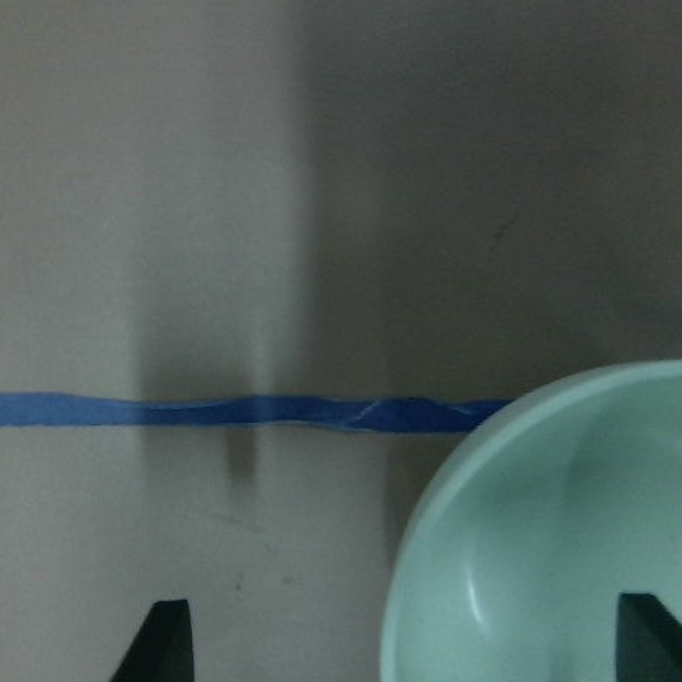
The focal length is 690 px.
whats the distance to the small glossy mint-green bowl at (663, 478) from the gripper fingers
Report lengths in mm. approx. 85mm
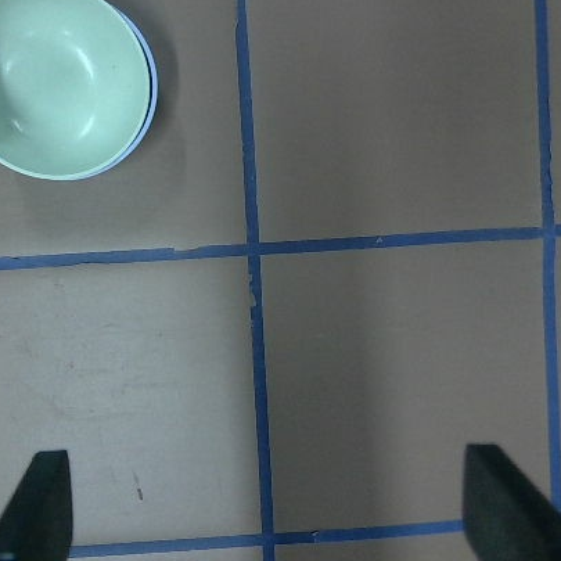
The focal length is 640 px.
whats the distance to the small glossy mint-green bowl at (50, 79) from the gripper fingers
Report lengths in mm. approx. 405mm
